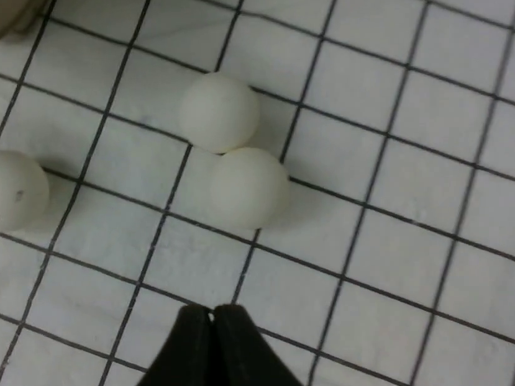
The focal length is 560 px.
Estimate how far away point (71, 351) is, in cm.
29.6
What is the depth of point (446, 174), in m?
0.31
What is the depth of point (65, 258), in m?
0.30
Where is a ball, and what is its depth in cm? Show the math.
Pixel: (218, 110)
Endpoints: (182, 98), (255, 129)
Size in the image = √((255 − 182)² + (129 − 98)²) = 79 px
Actual size ≈ 4.2 cm
Depth = focal length × actual size ÷ size in the image = 560 × 4.2 ÷ 79 = 29.8 cm
